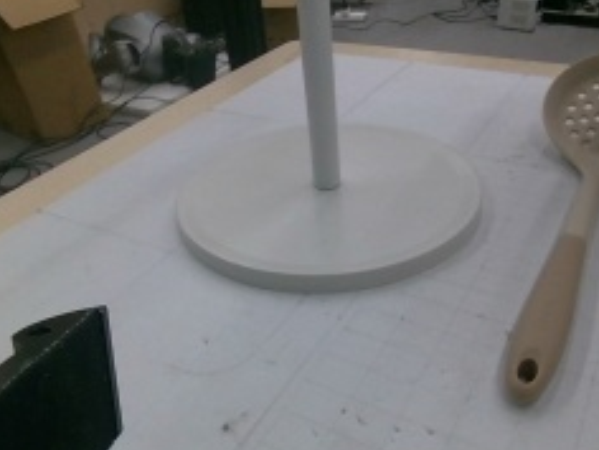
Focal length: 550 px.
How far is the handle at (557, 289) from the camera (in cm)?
26.9
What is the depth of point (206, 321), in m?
0.302
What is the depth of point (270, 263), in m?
0.319
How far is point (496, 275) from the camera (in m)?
0.317
